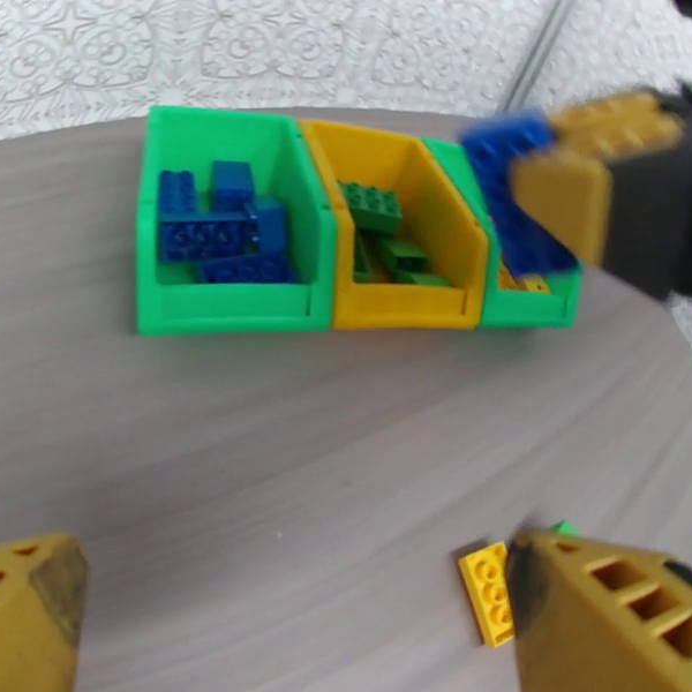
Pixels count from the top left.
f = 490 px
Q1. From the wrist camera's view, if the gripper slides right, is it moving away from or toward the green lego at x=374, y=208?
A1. Toward

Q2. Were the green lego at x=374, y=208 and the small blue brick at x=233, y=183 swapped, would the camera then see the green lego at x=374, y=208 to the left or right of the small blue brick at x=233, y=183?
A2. Left

